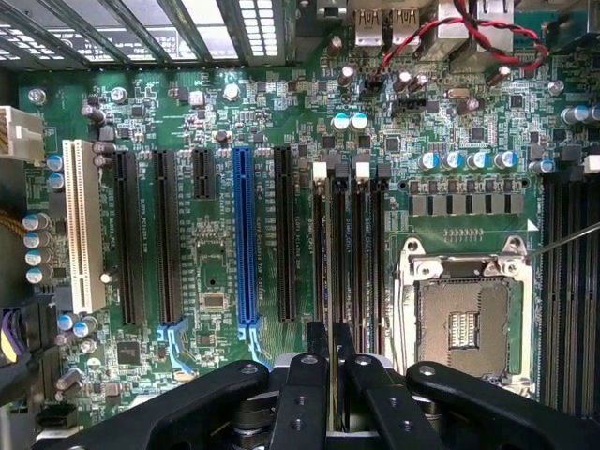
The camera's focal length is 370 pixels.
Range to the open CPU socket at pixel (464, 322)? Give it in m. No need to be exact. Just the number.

0.20

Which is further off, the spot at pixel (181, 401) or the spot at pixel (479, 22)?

spot at pixel (479, 22)

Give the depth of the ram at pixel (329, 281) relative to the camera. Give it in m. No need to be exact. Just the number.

0.19

